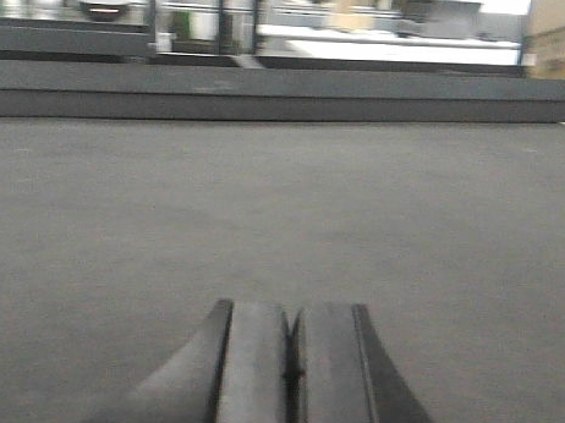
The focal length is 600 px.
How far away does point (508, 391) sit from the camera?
345 millimetres

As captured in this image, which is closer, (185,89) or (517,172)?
(517,172)

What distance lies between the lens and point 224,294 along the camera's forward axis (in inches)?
16.68

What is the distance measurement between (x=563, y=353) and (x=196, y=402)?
361 mm

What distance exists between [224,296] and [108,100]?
59.1 centimetres

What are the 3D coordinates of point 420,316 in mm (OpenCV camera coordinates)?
(95, 72, 415)

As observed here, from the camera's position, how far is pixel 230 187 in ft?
2.058

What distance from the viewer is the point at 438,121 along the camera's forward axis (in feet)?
3.158

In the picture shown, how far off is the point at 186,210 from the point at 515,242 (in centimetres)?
30.2

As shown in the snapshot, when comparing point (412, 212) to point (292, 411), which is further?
point (412, 212)

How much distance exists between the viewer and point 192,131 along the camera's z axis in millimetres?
831

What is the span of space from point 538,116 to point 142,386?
3.243 feet

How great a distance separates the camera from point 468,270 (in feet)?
1.599

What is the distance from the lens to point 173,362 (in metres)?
0.100

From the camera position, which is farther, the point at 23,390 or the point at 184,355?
the point at 23,390

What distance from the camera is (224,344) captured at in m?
0.102

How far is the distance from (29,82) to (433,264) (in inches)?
25.84

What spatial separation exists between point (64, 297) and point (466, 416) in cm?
26.1

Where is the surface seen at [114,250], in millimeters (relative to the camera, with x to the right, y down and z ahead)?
(-132, 30, 474)

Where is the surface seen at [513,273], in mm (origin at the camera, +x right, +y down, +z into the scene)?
(186, 50, 488)

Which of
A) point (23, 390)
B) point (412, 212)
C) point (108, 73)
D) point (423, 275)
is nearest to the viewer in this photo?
point (23, 390)

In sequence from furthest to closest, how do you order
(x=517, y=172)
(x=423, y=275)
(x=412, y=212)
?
(x=517, y=172) → (x=412, y=212) → (x=423, y=275)

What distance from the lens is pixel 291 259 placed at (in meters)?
0.484
